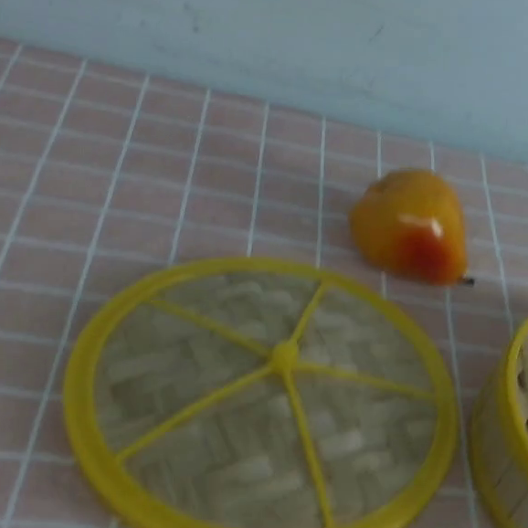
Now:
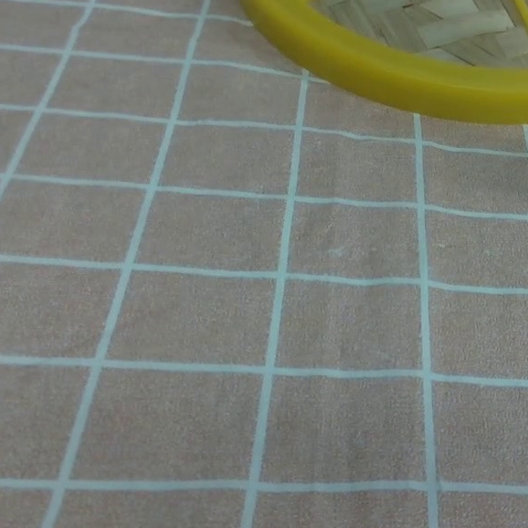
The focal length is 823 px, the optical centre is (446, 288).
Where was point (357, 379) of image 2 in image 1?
out of view
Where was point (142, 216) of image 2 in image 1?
out of view
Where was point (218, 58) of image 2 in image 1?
[35, 516]
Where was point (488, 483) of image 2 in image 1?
out of view
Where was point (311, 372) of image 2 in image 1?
out of view
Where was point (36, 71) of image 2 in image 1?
out of view
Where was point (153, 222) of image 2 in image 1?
out of view
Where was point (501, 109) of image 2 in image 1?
out of view
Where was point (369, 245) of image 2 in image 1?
out of view
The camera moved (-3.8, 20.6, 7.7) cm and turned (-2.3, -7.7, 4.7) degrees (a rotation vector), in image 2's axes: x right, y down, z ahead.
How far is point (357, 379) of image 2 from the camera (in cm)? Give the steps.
Same point in image 1: out of view, so can't triangulate
Depth by eye ≈ 25.1 cm
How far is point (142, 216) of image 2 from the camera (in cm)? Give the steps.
Same point in image 1: out of view, so can't triangulate
Depth by eye ≈ 28.4 cm
